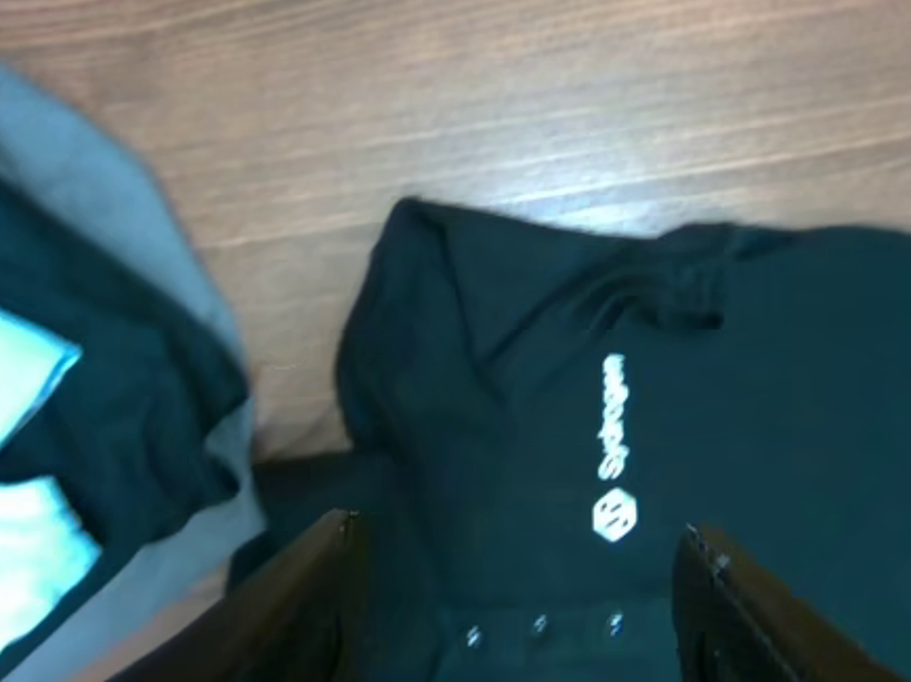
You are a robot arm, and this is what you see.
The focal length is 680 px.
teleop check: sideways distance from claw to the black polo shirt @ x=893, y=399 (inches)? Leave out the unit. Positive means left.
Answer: -8.3
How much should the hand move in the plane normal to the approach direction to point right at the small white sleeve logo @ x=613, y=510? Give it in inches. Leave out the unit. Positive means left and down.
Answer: [-1.9, 7.3]
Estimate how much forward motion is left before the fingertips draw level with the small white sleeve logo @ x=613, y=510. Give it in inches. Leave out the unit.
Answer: 8.2
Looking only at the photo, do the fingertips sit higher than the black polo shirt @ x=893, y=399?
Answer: no
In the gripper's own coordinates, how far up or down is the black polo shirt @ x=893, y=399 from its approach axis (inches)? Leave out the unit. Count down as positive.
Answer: 5.8
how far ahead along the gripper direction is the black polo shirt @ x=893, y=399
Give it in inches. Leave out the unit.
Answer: 10.0
